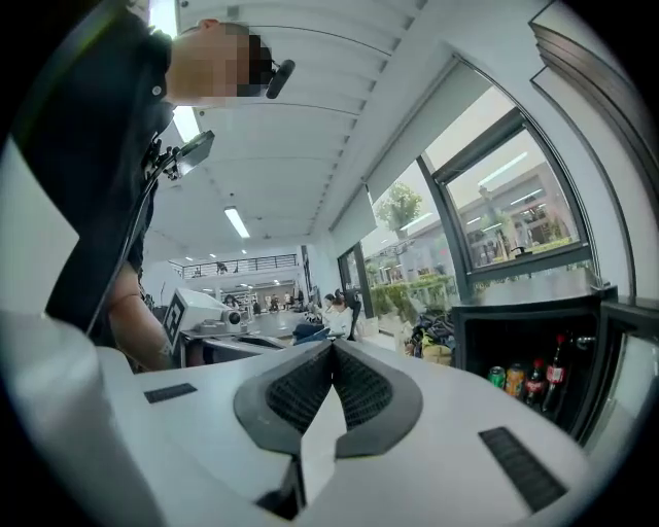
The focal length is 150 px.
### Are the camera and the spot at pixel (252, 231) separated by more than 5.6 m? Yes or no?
No.

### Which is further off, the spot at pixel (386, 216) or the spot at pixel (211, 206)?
The spot at pixel (211, 206).

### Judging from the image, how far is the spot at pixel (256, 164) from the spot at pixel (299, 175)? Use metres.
0.64 m.

